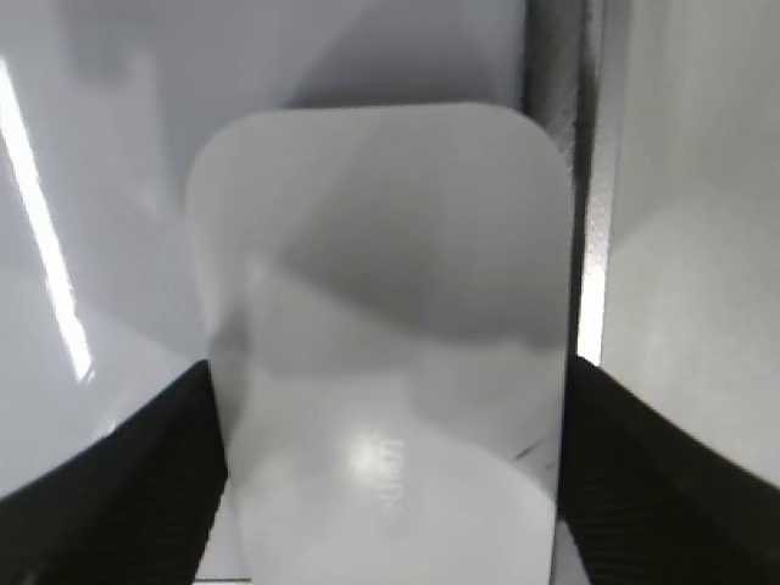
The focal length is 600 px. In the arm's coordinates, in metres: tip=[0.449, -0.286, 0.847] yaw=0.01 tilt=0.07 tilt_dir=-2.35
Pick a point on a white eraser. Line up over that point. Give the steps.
White eraser: pixel (384, 354)
Going straight down, the gripper lands at: (386, 395)
Gap right in the image: about -0.001 m
Gap up in the image: about 0.017 m
Image right, in the arm's axes = (cos(yaw), sin(yaw)) = (cos(0.01), sin(0.01)) = (1.000, 0.010)
Image up, in the arm's axes = (-sin(yaw), cos(yaw)) = (-0.010, 1.000)
Move = gap right * image right + gap up * image up = -0.001 * (1.000, 0.010) + 0.017 * (-0.010, 1.000) = (-0.001, 0.017) m
Target = tip + move = (0.449, -0.286) + (-0.001, 0.017) = (0.448, -0.269) m
Distance to move = sqrt((-0.001)^2 + 0.017^2) = 0.017 m
Lined up before the move (within 0.02 m)? 0.017 < 0.02, so yes
